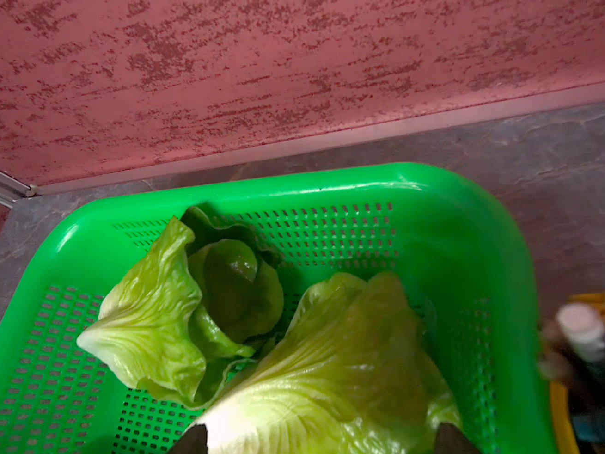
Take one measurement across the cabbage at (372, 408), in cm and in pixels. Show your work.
True size ≈ 12.8 cm
Edges: (218, 399), (456, 413)
Size in the image = √((456 − 218)² + (413 − 399)²) = 238 px
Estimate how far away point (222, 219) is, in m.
0.23
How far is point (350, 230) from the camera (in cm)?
22.3
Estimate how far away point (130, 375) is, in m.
0.23
